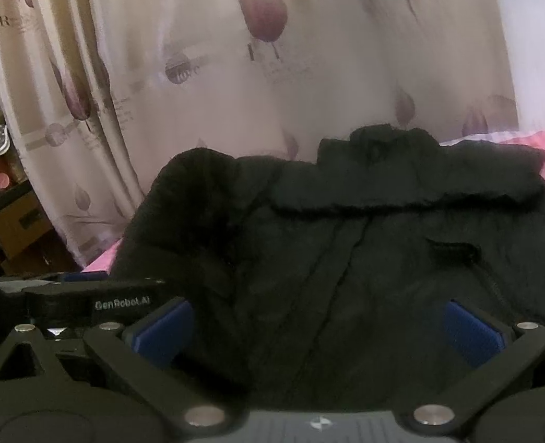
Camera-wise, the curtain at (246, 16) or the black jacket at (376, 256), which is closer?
The black jacket.
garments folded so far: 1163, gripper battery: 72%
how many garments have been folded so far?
1163 garments
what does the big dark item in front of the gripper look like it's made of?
It looks like soft black fabric.
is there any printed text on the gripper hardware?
Yes, there's white lettering on the black part at the left.
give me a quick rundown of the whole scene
A black garment is spread out in front of the gripper, with bits of a pink and white surface showing around it. Behind it hangs a pale curtain with a balloon-like print. The gripper's dark arms and blue pads are in the foreground, and there's some brown furniture off to the left.
